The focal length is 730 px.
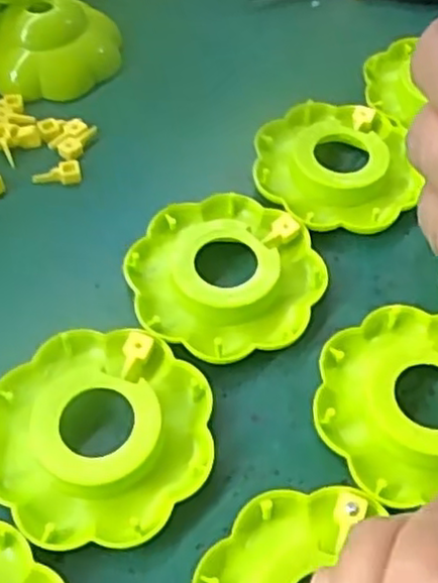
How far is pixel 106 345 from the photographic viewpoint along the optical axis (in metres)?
0.303

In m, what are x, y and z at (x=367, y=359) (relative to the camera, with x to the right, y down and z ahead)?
(0.060, 0.027, 0.299)

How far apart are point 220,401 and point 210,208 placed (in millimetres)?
97

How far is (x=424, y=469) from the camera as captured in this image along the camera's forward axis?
280 mm

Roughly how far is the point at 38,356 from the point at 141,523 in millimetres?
78

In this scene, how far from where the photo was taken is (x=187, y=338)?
1.004ft

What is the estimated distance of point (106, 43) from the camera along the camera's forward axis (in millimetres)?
407

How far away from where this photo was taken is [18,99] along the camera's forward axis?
381mm

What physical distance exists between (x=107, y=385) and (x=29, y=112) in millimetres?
175

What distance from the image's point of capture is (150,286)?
32.3 centimetres

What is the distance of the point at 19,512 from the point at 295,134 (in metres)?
0.224

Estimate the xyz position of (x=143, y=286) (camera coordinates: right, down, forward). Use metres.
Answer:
(-0.033, -0.002, 0.320)

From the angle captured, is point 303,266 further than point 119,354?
Yes

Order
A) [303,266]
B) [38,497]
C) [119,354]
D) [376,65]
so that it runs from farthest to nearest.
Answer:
[376,65] → [303,266] → [119,354] → [38,497]

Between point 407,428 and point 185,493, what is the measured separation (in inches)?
3.36

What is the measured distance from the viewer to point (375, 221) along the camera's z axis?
1.105 feet

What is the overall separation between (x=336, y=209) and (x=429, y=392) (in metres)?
0.098

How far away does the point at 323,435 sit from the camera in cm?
28.4

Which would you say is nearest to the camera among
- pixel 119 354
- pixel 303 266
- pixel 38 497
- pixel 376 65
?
pixel 38 497

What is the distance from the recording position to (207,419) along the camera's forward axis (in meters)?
0.284

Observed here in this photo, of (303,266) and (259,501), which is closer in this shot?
(259,501)

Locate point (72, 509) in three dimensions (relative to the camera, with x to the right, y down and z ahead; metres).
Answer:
(-0.052, 0.078, 0.270)
